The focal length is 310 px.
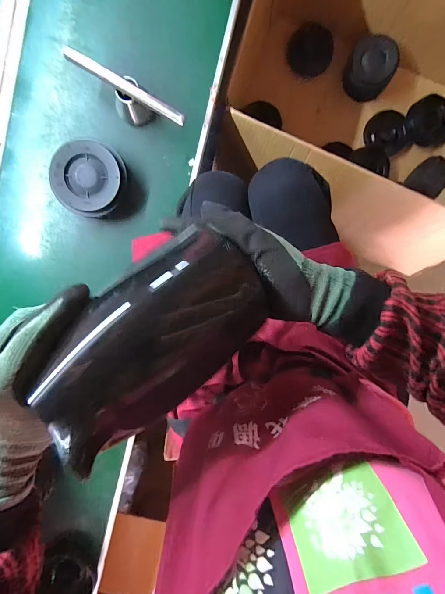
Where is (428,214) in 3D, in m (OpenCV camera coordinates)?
(0.404, -0.161, 0.605)

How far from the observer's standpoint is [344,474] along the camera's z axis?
0.675 ft

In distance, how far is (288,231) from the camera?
0.47 m

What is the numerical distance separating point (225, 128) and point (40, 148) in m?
0.35

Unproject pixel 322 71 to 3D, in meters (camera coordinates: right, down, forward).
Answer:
(0.281, -0.632, 0.867)

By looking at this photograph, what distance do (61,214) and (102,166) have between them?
0.12 m

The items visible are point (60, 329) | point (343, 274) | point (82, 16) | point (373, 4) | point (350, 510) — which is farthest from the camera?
point (373, 4)

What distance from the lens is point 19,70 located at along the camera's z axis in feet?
1.70

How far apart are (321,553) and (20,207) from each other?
635 millimetres

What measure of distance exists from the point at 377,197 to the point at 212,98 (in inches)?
14.20

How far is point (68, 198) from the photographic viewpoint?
0.50 meters

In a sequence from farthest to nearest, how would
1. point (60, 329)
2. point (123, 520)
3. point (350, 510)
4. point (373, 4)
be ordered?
point (373, 4) → point (123, 520) → point (60, 329) → point (350, 510)

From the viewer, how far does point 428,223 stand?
2.075 ft

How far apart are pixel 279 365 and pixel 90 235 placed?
1.302 feet

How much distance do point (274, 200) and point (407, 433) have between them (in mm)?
347

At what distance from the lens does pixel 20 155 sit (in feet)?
1.76

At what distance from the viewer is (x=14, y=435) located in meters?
0.22

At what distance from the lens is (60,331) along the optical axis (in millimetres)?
225

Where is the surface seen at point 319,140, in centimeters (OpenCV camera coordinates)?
(29.2, -46.9, 92.9)

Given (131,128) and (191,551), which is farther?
(131,128)

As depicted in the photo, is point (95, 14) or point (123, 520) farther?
point (123, 520)

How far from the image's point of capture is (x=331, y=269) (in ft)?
0.90

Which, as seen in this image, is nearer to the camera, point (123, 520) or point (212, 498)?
point (212, 498)
